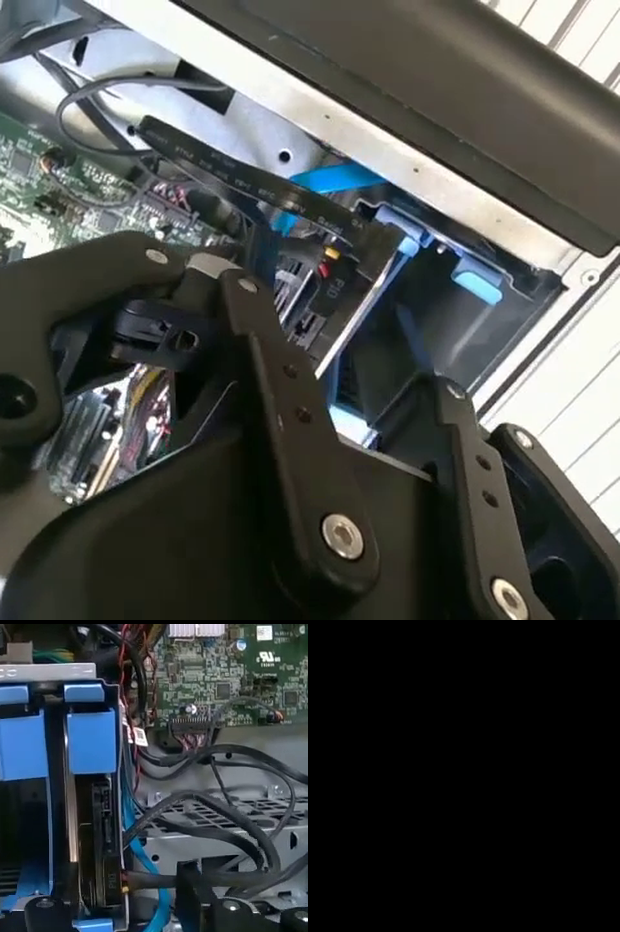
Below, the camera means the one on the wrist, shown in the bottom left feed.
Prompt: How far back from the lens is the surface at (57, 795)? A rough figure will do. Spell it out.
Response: Eight inches.

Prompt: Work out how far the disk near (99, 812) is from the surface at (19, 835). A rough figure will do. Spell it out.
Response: Six inches.

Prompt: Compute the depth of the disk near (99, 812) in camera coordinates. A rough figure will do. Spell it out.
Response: Seven inches.

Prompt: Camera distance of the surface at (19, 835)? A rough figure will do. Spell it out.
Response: Twelve inches.

